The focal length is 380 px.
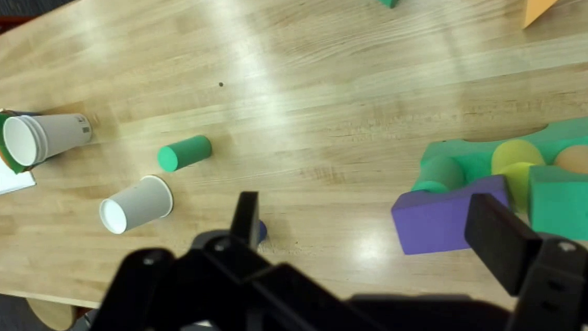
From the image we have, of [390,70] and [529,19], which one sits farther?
[390,70]

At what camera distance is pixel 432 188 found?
11.61 inches

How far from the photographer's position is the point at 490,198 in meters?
0.148

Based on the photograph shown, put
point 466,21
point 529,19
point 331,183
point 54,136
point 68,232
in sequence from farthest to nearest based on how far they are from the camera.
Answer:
point 68,232 → point 54,136 → point 331,183 → point 466,21 → point 529,19

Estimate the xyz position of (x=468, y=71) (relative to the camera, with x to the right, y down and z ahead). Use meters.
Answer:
(0.184, -0.099, 0.403)

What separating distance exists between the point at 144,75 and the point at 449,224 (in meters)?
0.507

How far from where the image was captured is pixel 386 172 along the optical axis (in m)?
0.472

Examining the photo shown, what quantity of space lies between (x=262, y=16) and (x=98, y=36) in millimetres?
302

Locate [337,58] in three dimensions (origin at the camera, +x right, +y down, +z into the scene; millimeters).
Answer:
(52, -128, 458)

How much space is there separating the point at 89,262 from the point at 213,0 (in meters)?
0.615

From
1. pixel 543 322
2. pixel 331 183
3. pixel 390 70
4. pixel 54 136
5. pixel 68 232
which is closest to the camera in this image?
pixel 543 322

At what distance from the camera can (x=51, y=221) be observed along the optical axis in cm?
82.4

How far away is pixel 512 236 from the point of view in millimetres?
128

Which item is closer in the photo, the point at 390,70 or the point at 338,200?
the point at 390,70

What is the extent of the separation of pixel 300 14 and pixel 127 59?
302mm

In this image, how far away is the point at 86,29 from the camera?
618 millimetres

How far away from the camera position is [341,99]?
0.470 meters

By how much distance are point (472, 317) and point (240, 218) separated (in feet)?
0.250

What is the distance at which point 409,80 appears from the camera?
431 mm

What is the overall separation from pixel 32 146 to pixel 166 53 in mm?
262

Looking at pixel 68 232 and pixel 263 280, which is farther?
pixel 68 232

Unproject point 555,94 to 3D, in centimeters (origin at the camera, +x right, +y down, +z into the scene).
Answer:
(25.8, -7.0, 37.6)

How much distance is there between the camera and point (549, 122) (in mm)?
385
